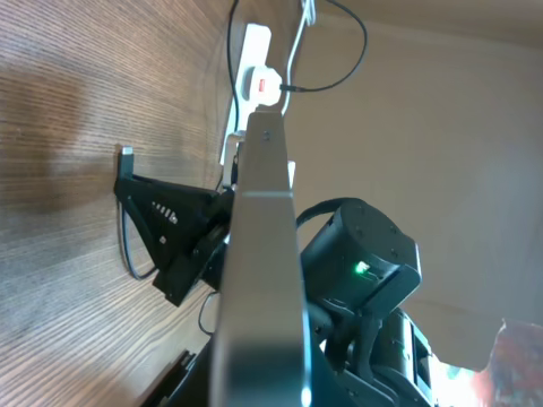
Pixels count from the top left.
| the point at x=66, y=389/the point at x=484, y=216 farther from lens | The point at x=484, y=216. |
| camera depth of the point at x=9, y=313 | 224 millimetres. |
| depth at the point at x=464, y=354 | 927 millimetres. |
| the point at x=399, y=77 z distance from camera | 877 millimetres. |
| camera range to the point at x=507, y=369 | 2267 millimetres. |
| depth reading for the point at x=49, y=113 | 214 millimetres. |
